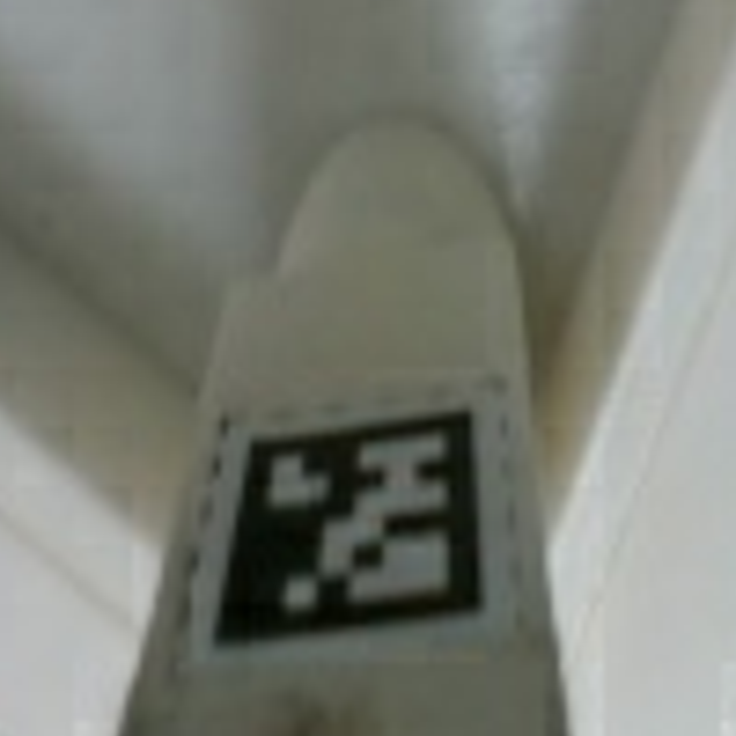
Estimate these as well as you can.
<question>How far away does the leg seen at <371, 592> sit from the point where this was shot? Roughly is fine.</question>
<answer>3 inches</answer>
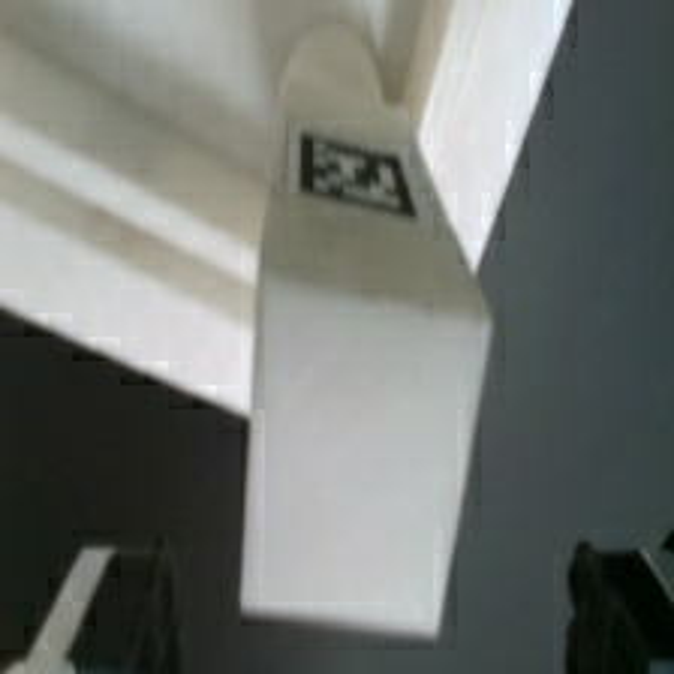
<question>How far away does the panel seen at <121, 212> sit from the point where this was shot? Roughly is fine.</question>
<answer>5 inches</answer>
